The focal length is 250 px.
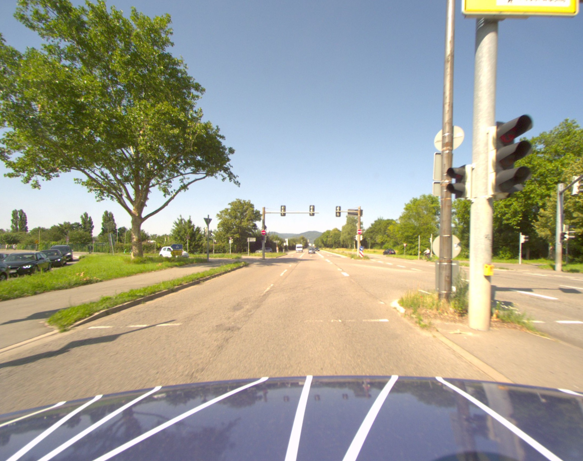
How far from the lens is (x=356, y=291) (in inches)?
346

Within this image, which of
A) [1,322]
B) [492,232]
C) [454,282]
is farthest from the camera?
[1,322]

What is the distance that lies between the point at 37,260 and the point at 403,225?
57.3 metres

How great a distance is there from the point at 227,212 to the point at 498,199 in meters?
55.5

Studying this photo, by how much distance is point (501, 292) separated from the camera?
844 cm

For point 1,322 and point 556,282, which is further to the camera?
point 556,282

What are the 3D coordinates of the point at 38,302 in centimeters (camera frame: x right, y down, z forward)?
(-810, 237, 861)

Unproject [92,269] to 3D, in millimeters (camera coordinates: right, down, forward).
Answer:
(-12078, 2483, 16254)

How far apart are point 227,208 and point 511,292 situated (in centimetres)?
5167

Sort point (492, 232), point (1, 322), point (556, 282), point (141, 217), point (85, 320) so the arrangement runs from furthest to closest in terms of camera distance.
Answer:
point (141, 217)
point (556, 282)
point (1, 322)
point (85, 320)
point (492, 232)

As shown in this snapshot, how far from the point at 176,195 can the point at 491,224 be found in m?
20.9

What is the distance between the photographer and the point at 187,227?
49744 millimetres

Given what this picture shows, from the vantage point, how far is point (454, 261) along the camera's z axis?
534cm

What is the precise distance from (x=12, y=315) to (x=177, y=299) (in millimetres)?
3877

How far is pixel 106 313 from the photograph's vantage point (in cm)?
646

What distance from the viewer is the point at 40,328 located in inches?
232

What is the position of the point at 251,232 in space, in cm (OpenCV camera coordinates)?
(-830, 48, 5464)

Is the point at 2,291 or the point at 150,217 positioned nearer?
the point at 2,291

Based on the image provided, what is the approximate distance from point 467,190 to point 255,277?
10844mm

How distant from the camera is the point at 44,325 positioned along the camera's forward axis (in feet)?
20.0

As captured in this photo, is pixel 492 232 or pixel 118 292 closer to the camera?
pixel 492 232

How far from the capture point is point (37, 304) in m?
8.41

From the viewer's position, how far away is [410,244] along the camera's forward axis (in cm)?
5313
